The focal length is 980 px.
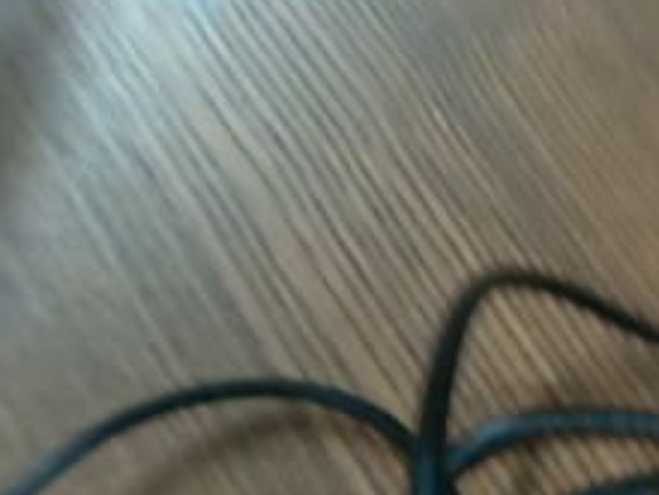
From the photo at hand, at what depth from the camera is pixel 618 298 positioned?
174 mm

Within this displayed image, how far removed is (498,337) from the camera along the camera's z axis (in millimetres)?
173

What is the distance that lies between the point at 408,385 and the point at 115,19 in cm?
8.9

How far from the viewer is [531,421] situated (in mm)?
169

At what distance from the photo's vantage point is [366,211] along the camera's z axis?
0.584ft

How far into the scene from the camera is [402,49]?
185 mm

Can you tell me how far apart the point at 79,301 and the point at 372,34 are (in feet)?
0.244

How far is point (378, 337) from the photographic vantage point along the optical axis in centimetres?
17.3

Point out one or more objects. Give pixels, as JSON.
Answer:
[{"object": "cables", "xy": [429, 460]}]

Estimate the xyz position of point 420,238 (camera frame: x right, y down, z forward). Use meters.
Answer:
(0.016, -0.002, 0.177)

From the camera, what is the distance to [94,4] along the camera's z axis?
187 mm

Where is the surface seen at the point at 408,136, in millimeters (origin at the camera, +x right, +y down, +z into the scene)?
(15, -21, 181)

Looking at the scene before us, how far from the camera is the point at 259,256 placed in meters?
0.177

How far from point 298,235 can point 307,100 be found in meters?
0.026

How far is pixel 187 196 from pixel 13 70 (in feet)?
0.142
